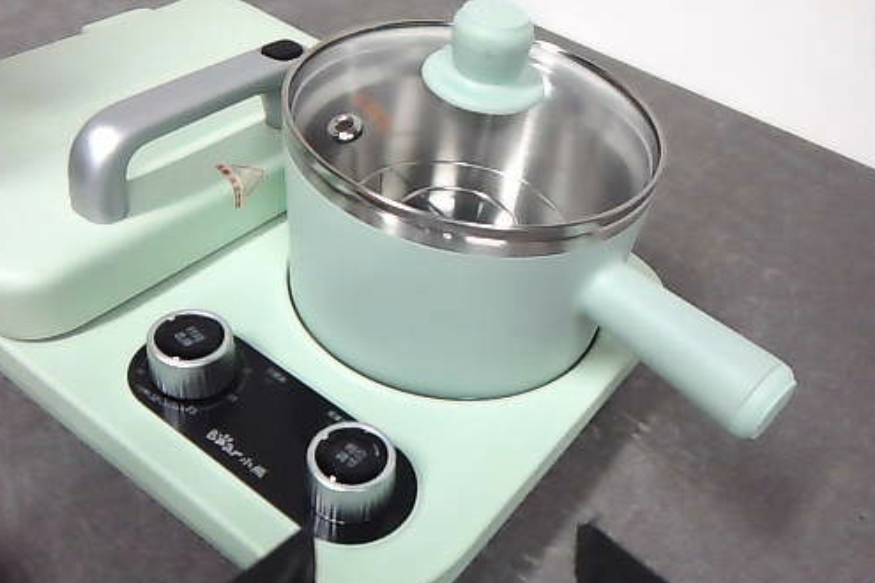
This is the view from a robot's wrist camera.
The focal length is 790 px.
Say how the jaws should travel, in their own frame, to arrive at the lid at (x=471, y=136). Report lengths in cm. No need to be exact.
right by 1 centimetre, up by 4 centimetres, forward by 23 centimetres
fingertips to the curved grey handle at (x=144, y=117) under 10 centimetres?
no
